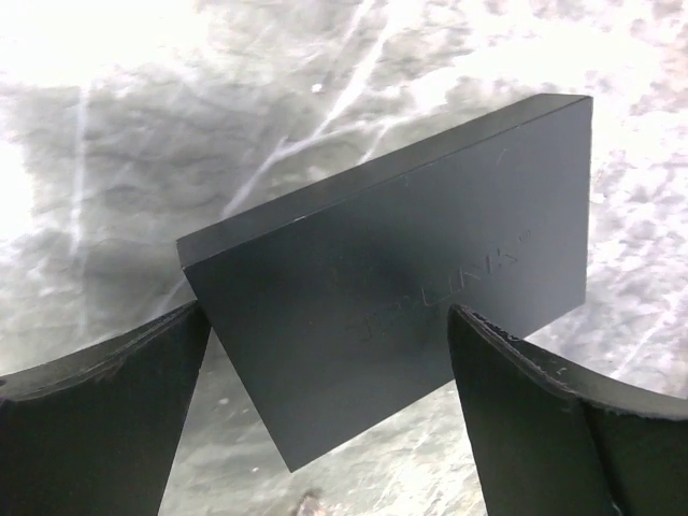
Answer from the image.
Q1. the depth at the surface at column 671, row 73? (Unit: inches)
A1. 8.1 inches

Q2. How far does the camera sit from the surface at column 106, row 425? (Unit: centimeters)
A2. 8.7 centimeters

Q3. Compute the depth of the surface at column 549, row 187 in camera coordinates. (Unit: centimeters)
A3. 16.3 centimeters

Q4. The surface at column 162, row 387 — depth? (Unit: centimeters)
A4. 11.4 centimeters

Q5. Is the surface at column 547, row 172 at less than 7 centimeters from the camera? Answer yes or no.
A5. no

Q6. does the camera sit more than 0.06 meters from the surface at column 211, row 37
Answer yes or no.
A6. yes

